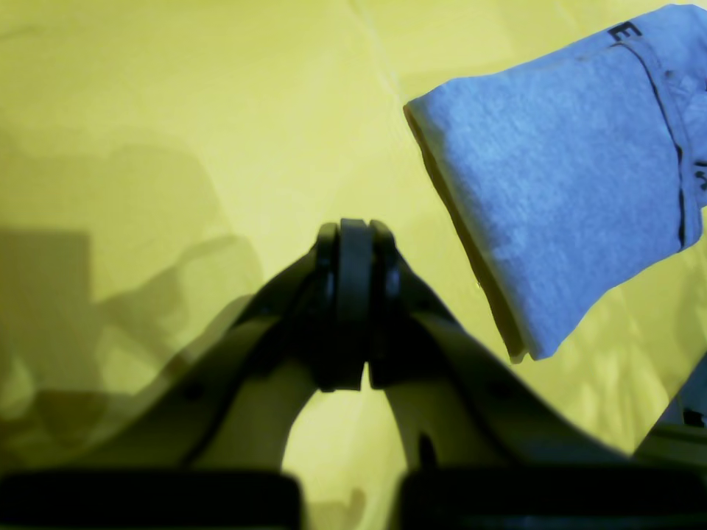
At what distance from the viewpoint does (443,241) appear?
0.759 feet

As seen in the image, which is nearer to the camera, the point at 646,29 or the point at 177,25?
the point at 177,25

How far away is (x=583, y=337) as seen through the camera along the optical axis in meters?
0.282

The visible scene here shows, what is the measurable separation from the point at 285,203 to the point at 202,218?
0.128 feet

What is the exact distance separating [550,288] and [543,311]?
0.051ft

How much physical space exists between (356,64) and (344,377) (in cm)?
18.4

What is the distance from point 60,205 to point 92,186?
0.045ft

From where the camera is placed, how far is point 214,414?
0.197 ft

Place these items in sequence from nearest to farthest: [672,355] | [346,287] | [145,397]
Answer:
[346,287], [145,397], [672,355]

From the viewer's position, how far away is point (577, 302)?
0.850 feet

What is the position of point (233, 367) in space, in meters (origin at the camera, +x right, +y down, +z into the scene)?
(-0.021, 0.018, 0.070)

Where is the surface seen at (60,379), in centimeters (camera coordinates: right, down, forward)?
(-11.0, 4.3, 14.7)

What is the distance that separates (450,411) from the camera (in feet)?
0.230

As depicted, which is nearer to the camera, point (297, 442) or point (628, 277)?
point (297, 442)

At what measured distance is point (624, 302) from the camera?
30.8cm

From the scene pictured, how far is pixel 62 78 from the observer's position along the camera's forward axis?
0.527ft

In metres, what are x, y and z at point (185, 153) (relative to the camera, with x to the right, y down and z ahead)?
(-0.075, -0.049, 0.176)

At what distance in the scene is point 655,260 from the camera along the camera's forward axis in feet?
1.033

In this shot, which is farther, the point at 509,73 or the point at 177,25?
the point at 509,73

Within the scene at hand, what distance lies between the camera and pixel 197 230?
0.573ft

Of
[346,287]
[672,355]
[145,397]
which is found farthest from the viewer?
[672,355]

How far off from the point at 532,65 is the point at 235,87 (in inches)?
7.90

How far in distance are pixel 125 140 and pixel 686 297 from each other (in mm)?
429
